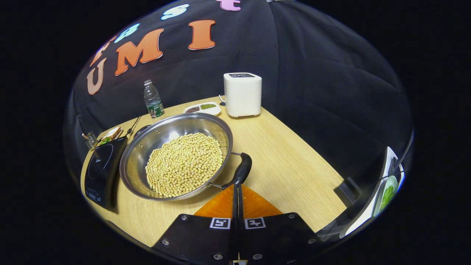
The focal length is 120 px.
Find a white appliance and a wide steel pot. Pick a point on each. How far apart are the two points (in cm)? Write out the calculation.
White appliance: pixel (243, 94), depth ≈ 36.9 cm
Wide steel pot: pixel (147, 145), depth ≈ 26.4 cm
Offset in the image plane ≈ 33.3 cm
Depth offset = 36.9 − 26.4 = 10.5 cm
Total distance = √(offset in the image plane² + depth offset²) = √(33.3² + 10.5²) = 34.9 cm
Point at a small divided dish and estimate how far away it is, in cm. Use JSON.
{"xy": [202, 108], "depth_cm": 50.7}
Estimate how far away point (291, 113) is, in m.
0.848
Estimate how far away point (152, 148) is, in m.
0.272
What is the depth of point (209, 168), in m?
0.228
